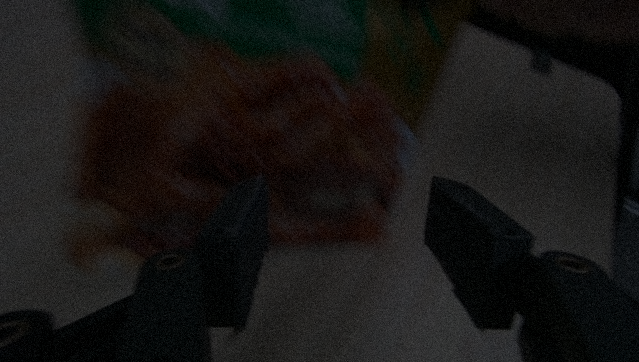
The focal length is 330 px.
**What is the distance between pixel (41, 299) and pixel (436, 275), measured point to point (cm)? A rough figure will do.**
21

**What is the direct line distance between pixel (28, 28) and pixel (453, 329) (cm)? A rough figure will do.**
41

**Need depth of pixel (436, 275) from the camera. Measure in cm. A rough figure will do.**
20

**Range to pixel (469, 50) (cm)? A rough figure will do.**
36

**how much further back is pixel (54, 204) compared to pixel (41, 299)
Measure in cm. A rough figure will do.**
3

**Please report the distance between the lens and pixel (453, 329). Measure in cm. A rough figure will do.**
18

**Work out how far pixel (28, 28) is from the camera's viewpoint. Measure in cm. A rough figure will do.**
28

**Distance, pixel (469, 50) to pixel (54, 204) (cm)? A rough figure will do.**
40

